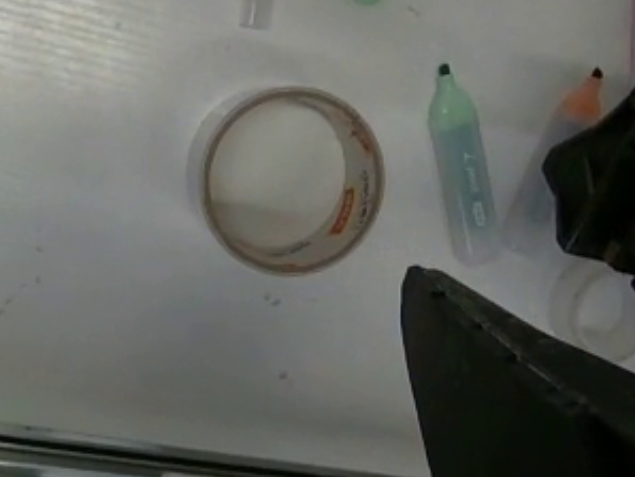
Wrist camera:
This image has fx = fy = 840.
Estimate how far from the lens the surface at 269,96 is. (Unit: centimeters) 36.9 cm
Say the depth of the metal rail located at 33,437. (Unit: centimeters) 40.7 cm
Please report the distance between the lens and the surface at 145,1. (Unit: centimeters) 38.4 cm
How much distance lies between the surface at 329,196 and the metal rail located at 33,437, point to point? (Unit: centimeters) 19.0 cm
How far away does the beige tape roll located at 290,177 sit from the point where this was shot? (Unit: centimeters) 41.7 cm
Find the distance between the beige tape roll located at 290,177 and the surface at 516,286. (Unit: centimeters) 13.7 cm
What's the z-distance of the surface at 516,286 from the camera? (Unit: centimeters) 46.2 cm
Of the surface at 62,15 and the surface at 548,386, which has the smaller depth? the surface at 548,386
